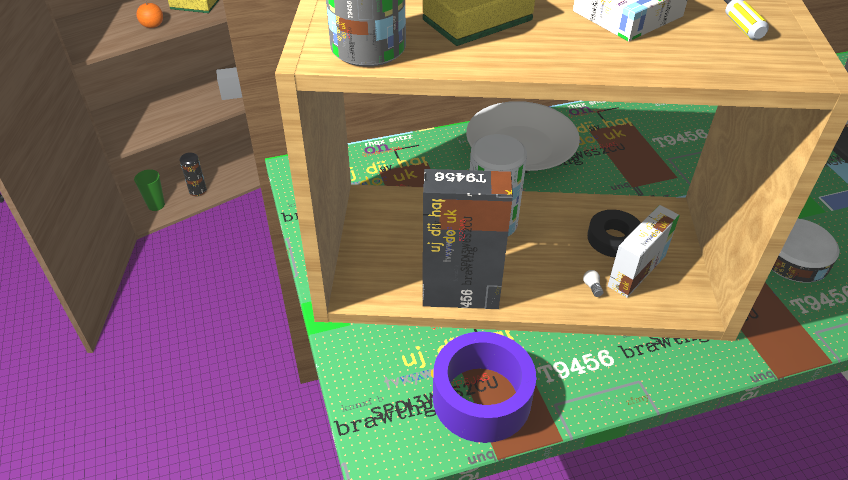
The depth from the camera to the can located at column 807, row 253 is 89 centimeters.
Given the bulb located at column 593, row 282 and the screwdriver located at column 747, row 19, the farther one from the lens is the bulb.
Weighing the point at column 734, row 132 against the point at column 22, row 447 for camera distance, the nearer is the point at column 734, row 132.
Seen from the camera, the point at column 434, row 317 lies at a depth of 84 centimeters.
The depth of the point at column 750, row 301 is 79 centimeters.
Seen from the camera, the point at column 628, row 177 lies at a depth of 104 centimeters.
